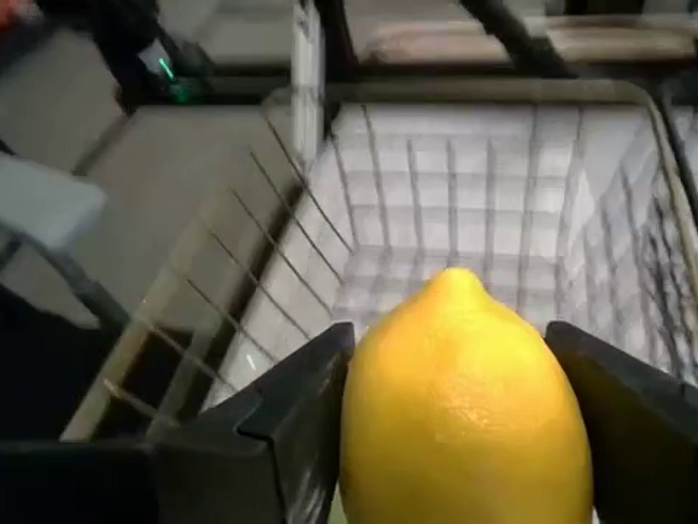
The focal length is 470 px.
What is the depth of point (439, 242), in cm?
35.4
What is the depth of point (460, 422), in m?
0.076
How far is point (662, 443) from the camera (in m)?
0.065
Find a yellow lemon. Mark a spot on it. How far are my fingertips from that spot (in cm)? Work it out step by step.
Where the fingertips would meet: pixel (452, 345), depth ≈ 10.9 cm
Yellow lemon: pixel (464, 444), depth ≈ 7.5 cm
Ahead = object depth − fingertip depth = 7.5 − 10.9 = -3.4 cm
Right of the fingertips ≈ -0.1 cm
Down from the fingertips ≈ 1.0 cm
Total distance = √(ahead² + right² + down²) = √((-3.4)² + (-0.1)² + 1.0²) = 3.5 cm
